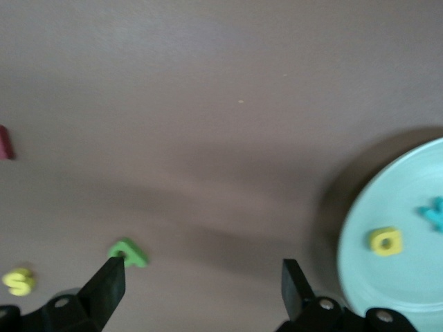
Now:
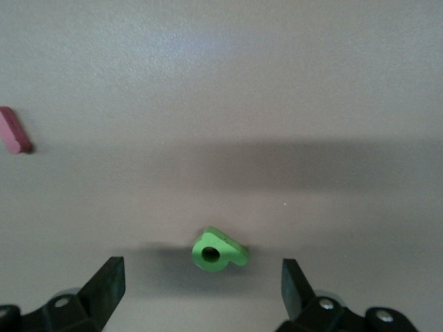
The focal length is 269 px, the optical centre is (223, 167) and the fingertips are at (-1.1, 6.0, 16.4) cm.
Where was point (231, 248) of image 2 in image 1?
[135, 254]
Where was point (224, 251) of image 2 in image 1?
[131, 255]
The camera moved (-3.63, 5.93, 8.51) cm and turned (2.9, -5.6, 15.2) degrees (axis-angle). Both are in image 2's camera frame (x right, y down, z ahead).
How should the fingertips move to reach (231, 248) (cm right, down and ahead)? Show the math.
Same point in image 1: (135, 254)
Lens distortion: small
With the camera's turn undone = (135, 254) rotated by (-2.9, 5.6, -15.2) degrees = (189, 284)
Parallax in x = 189 − 231 = -42 px
Pixels from centre = 189 − 223 = -34 px
Depth = (focal length × move right − pixels from centre × move ahead) / parallax = (269 × (-3.63) − (-34) × 8.51) / (-42) = (-976.47 − (-289.34)) / (-42) = -687.13 / (-42) = 16.4 cm
Right of the camera = (x − centre x) × depth / focal length = (231 − 223) × 16.4 / 269 = 0.5 cm
Down from the camera = (y − centre y) × depth / focal length = (248 − 167) × 16.4 / 269 = 4.9 cm
From the fingertips = (right, down, depth) − fingertips = (0.5, 4.9, 16.4) − (-1.1, 6.0, 16.4) = (1.6, -1.1, 0.0) cm
Between the fingers? yes
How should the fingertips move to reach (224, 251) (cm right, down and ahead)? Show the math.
Same point in image 1: (131, 255)
Lens distortion: small
With the camera's turn undone = (131, 255) rotated by (-2.9, 5.6, -15.2) degrees = (185, 286)
Parallax in x = 185 − 224 = -39 px
Pixels from centre = 185 − 223 = -38 px
Depth = (focal length × move right − pixels from centre × move ahead) / parallax = (269 × (-3.63) − (-38) × 8.51) / (-39) = (-976.47 − (-323.38)) / (-39) = -653.09 / (-39) = 16.7 cm
Right of the camera = (x − centre x) × depth / focal length = (224 − 223) × 16.7 / 269 = 0.1 cm
Down from the camera = (y − centre y) × depth / focal length = (251 − 167) × 16.7 / 269 = 5.2 cm
From the fingertips = (right, down, depth) − fingertips = (0.1, 5.2, 16.7) − (-1.1, 6.0, 16.4) = (1.2, -0.8, 0.3) cm
Between the fingers? yes
